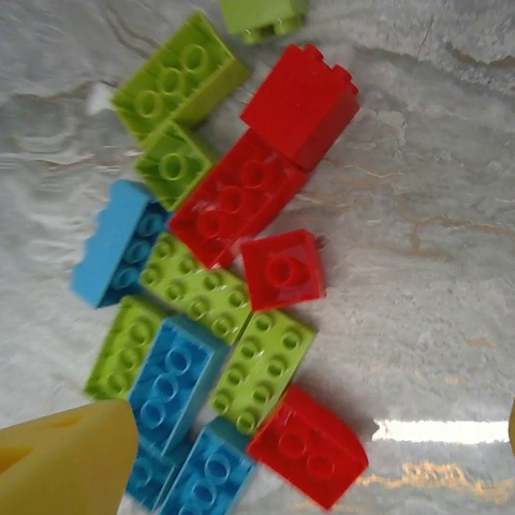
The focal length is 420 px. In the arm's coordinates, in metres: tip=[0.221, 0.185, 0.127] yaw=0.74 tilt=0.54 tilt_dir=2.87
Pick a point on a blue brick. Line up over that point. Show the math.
Blue brick: at (131, 220)
Going straight down, the gripper lands at: (392, 333)
Error right in the picture ≈ -0.116 m
Error up in the picture ≈ 0.056 m
Picture right, in the arm's axes = (cos(yaw), sin(yaw)) = (cos(0.74), sin(0.74)) = (0.738, 0.674)
Picture up, in the arm's axes = (-sin(yaw), cos(yaw)) = (-0.674, 0.738)
Move = error right · picture right + error up · picture up = -0.116 · (0.738, 0.674) + 0.056 · (-0.674, 0.738) = (-0.123, -0.037) m
Target = tip + move = (0.221, 0.185) + (-0.123, -0.037) = (0.098, 0.148) m
Length of the move = √((-0.123)² + (-0.037)²) = 0.128 m
Lined up before the move (within 0.02 m)? 0.128 ≥ 0.02, so no
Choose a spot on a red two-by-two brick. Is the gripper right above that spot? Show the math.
Red two-by-two brick: at (303, 442)
Going straight down, the gripper lands at: (392, 333)
Error right in the picture ≈ -0.038 m
Error up in the picture ≈ -0.047 m
Picture right, in the arm's axes = (cos(yaw), sin(yaw)) = (cos(0.74), sin(0.74)) = (0.738, 0.674)
Picture up, in the arm's axes = (-sin(yaw), cos(yaw)) = (-0.674, 0.738)
Move = error right · picture right + error up · picture up = -0.038 · (0.738, 0.674) + (-0.047) · (-0.674, 0.738) = (0.004, -0.060) m
Target = tip + move = (0.221, 0.185) + (0.004, -0.060) = (0.225, 0.125) m
Length of the move = √(0.004² + (-0.060)²) = 0.060 m
Lined up (within 0.02 m)? 0.060 ≥ 0.02, so no
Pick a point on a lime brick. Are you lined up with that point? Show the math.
Lime brick: at (275, 342)
Going straight down, the gripper lands at: (392, 333)
Error right in the picture ≈ -0.054 m
Error up in the picture ≈ -0.005 m
Picture right, in the arm's axes = (cos(yaw), sin(yaw)) = (cos(0.74), sin(0.74)) = (0.738, 0.674)
Picture up, in the arm's axes = (-sin(yaw), cos(yaw)) = (-0.674, 0.738)
Move = error right · picture right + error up · picture up = -0.054 · (0.738, 0.674) + (-0.005) · (-0.674, 0.738) = (-0.036, -0.040) m
Target = tip + move = (0.221, 0.185) + (-0.036, -0.040) = (0.185, 0.145) m
Length of the move = √((-0.036)² + (-0.040)²) = 0.054 m
Lined up (within 0.02 m)? 0.054 ≥ 0.02, so no
